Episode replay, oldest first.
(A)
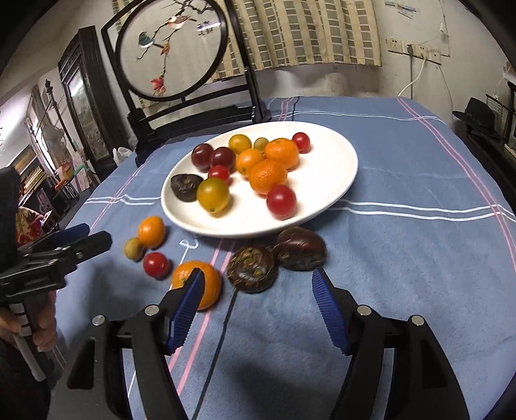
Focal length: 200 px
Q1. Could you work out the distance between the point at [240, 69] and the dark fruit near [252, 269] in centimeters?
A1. The point at [240, 69] and the dark fruit near [252, 269] are 95.7 centimetres apart.

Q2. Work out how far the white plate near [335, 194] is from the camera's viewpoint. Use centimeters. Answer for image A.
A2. The camera's distance to the white plate near [335, 194] comes out to 17.2 centimetres.

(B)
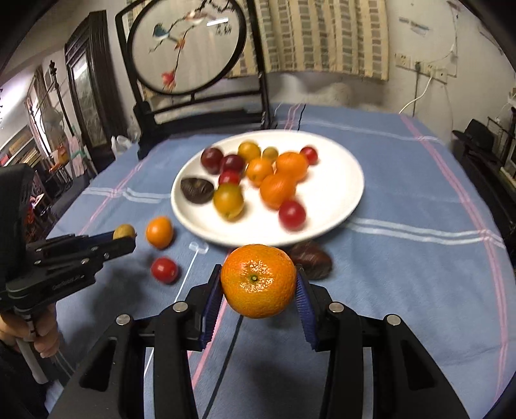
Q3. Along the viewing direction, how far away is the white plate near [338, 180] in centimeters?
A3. From the lens, the white plate near [338, 180] is about 25.6 centimetres away.

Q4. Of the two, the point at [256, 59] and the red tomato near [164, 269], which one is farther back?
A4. In terms of distance to the camera, between the point at [256, 59] and the red tomato near [164, 269] the larger belongs to the point at [256, 59].

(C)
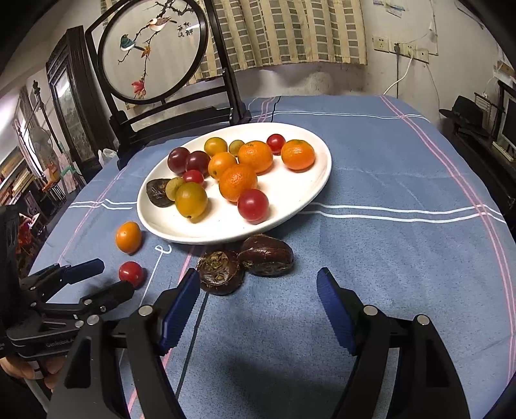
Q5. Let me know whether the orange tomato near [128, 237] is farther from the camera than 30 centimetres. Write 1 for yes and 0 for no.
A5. 0

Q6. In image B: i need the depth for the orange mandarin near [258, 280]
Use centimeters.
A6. From where the picture was taken, the orange mandarin near [258, 280] is about 9.6 centimetres away.

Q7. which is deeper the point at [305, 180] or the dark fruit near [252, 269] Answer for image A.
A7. As for the point at [305, 180] and the dark fruit near [252, 269], the farther away is the point at [305, 180].

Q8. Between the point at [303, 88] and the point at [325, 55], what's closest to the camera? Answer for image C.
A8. Between the point at [303, 88] and the point at [325, 55], the one more in the foreground is the point at [325, 55].

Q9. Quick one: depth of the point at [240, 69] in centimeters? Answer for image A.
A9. Along the camera's viewing axis, the point at [240, 69] is 73.9 centimetres out.

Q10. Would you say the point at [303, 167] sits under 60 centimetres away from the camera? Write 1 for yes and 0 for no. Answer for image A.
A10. 1

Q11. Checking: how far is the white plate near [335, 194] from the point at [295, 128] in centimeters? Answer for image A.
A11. The distance separating the white plate near [335, 194] and the point at [295, 128] is roughly 18.7 centimetres.

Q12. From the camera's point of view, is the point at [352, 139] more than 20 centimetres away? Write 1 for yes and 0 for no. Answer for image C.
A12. 1

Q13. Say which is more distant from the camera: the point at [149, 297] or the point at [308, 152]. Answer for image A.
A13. Looking at the point at [149, 297] and the point at [308, 152], the one further back is the point at [308, 152].

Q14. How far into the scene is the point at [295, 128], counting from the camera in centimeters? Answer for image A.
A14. The camera sees the point at [295, 128] at a depth of 30.7 centimetres.

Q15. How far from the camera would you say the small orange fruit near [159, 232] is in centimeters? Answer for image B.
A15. Measured from the camera, the small orange fruit near [159, 232] is 21.3 centimetres away.

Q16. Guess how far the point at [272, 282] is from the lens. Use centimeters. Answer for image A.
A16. Seen from the camera, the point at [272, 282] lies at a depth of 15.7 centimetres.

